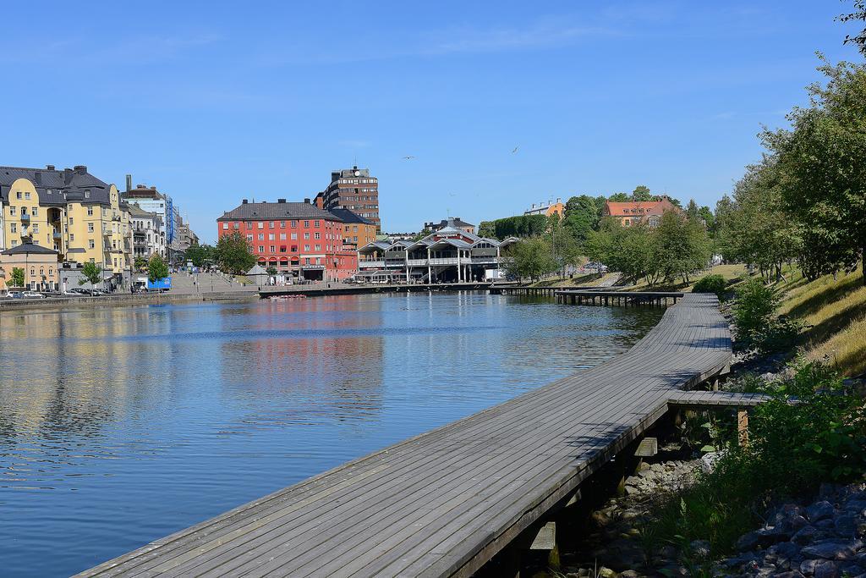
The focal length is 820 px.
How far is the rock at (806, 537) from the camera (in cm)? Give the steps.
Edges: (791, 540), (819, 533)
Actual span ≈ 32.0 cm
Apparent span = √((819 − 791)² + (540 − 533)²) = 29 px
Depth = focal length × actual span ÷ apparent span = 820 × 32.0 ÷ 29 = 904.8 cm
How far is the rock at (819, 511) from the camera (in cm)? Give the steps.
Edges: (807, 514), (834, 506)
Actual span ≈ 33.0 cm
Apparent span = √((834 − 807)² + (514 − 506)²) = 28 px
Depth = focal length × actual span ÷ apparent span = 820 × 33.0 ÷ 28 = 966.4 cm
